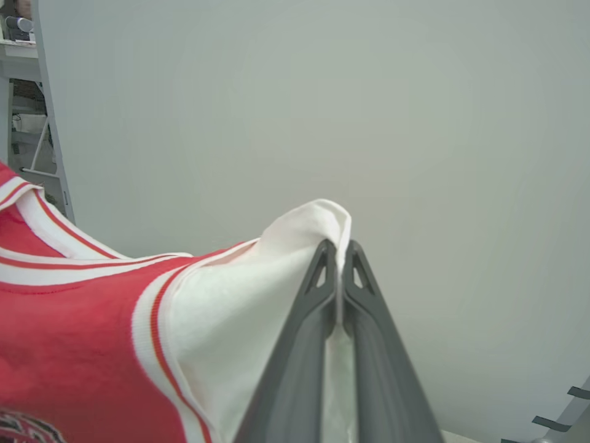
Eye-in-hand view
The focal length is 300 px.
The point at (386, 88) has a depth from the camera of 41.4cm.
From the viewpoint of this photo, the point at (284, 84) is 47.3cm away.
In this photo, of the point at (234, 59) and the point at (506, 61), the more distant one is the point at (234, 59).
